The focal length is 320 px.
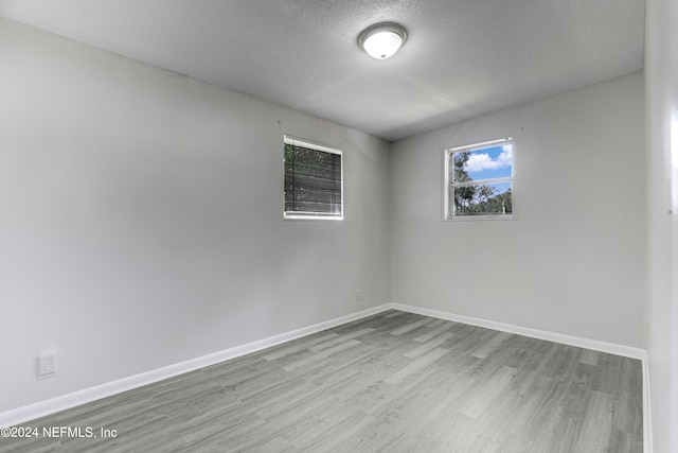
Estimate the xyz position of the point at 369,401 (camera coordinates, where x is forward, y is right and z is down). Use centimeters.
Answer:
(224, 21, 123)

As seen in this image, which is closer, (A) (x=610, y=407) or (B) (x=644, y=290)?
(A) (x=610, y=407)

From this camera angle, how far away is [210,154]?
2932mm

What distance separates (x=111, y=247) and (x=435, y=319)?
3.66 meters

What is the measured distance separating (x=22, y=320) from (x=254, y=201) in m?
1.89

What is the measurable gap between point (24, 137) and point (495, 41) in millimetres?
3325

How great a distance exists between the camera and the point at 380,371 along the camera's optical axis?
107 inches

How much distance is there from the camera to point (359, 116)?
3.84m

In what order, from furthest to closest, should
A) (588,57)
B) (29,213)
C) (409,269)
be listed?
(409,269) → (588,57) → (29,213)

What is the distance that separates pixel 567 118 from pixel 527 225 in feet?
3.79

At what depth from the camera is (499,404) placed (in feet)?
7.14

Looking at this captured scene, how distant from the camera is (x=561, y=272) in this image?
10.8 feet

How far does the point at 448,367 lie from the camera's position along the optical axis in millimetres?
2764

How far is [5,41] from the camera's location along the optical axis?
2.03 m

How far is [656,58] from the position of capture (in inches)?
57.0

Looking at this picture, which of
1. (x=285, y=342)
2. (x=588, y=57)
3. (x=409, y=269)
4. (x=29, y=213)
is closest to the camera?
(x=29, y=213)

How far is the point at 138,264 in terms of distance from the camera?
2.50 meters

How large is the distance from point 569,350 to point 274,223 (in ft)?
10.5

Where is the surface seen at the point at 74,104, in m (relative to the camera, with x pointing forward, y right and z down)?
(2.27, -1.89, -0.87)

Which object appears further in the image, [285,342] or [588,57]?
[285,342]

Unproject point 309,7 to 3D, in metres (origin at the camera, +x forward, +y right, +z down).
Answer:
(2.00, -0.18, -1.37)

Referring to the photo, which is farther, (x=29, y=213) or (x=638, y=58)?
(x=638, y=58)

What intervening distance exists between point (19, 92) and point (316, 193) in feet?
8.58
